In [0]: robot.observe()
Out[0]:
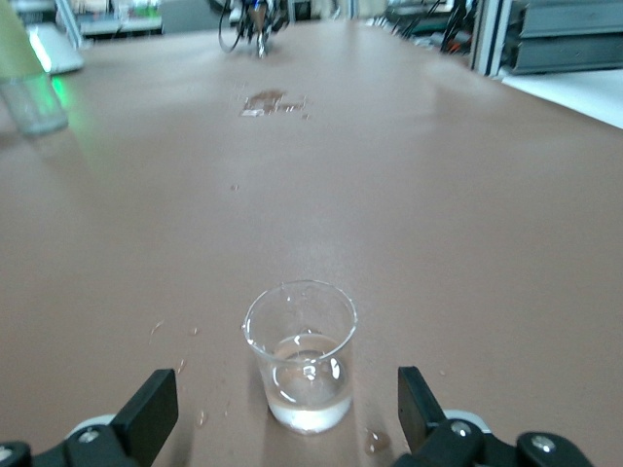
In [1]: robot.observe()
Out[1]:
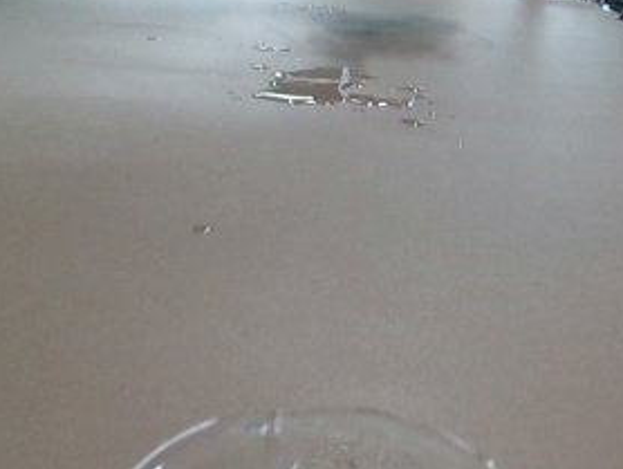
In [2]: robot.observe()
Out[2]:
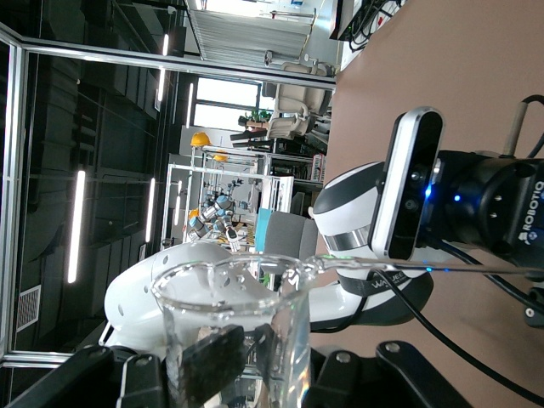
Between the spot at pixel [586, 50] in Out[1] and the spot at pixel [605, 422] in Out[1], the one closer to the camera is the spot at pixel [605, 422] in Out[1].
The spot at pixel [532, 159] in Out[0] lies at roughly forty-one centimetres from the camera.
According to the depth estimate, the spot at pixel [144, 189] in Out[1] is forty centimetres from the camera.
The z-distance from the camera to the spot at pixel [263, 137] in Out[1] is fifty centimetres.
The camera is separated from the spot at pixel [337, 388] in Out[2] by ten centimetres.
